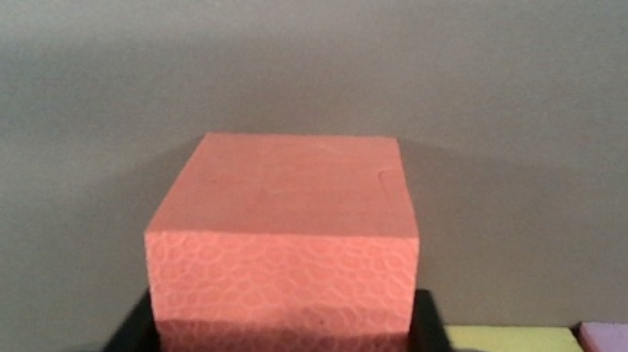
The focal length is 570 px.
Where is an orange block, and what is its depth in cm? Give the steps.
Position in the image: (283, 236)
Edges: (152, 290), (413, 295)
Apparent size = sqrt((413 - 152)^2 + (295 - 290)^2) = 261 px
True size ≈ 5.7 cm
Distance = focal length * true size / apparent size = 570 * 5.7 / 261 = 12.4 cm
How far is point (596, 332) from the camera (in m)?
0.188
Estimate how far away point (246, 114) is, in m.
0.174
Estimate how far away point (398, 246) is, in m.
0.119
